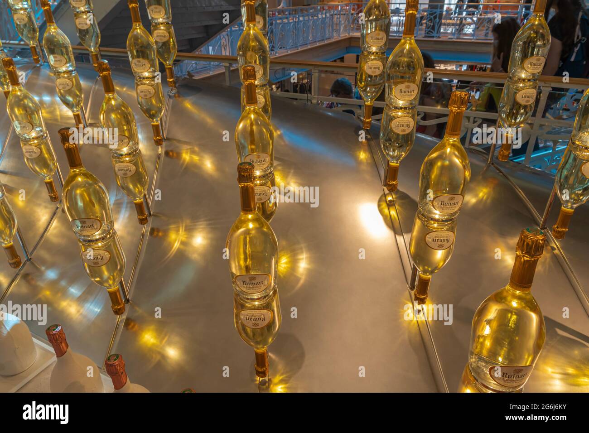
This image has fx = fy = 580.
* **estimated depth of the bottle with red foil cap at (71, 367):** 0.963 meters.
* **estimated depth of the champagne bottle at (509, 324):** 0.991 meters.
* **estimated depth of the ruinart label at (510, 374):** 0.981 meters.
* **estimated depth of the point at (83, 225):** 1.358 meters.
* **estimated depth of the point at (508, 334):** 1.001 meters.
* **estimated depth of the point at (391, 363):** 1.475 meters.
